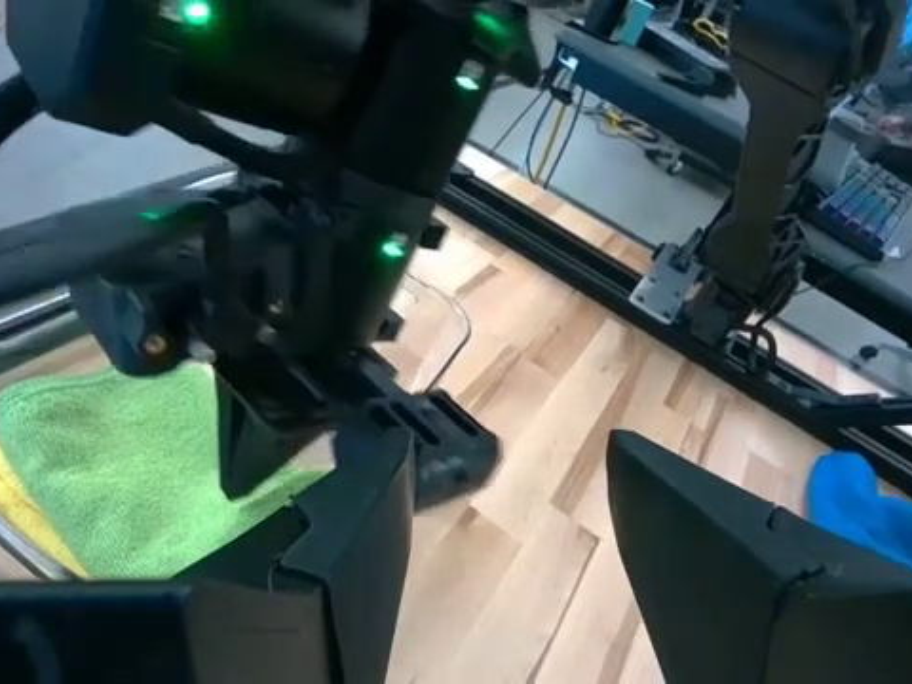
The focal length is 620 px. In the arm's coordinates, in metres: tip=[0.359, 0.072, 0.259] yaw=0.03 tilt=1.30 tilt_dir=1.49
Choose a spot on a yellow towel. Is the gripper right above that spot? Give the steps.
Yellow towel: pixel (0, 487)
Going straight down, the gripper lands: below the image
Offset right in the image ≈ -0.160 m
Offset up in the image ≈ 0.114 m
Image right, in the arm's axes = (cos(yaw), sin(yaw)) = (cos(0.03), sin(0.03)) = (1.000, 0.030)
Image up, in the arm's axes = (-sin(yaw), cos(yaw)) = (-0.030, 1.000)
Move = offset right · image right + offset up · image up = -0.160 · (1.000, 0.030) + 0.114 · (-0.030, 1.000) = (-0.163, 0.109) m
New position = tip + move = (0.359, 0.072) + (-0.163, 0.109) = (0.196, 0.181) m
Distance to move = √((-0.163)² + 0.109²) = 0.196 m
Lined up (within 0.02 m)? 0.196 ≥ 0.02, so no
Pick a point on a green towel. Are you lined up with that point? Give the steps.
Green towel: pixel (105, 436)
Going straight down, the gripper lands: below the image
Offset right in the image ≈ -0.127 m
Offset up in the image ≈ 0.144 m
Image right, in the arm's axes = (cos(yaw), sin(yaw)) = (cos(0.03), sin(0.03)) = (1.000, 0.030)
Image up, in the arm's axes = (-sin(yaw), cos(yaw)) = (-0.030, 1.000)
Move = offset right · image right + offset up · image up = -0.127 · (1.000, 0.030) + 0.144 · (-0.030, 1.000) = (-0.131, 0.140) m
New position = tip + move = (0.359, 0.072) + (-0.131, 0.140) = (0.228, 0.212) m
Distance to move = √((-0.131)² + 0.140²) = 0.192 m
Lined up (within 0.02 m)? 0.192 ≥ 0.02, so no
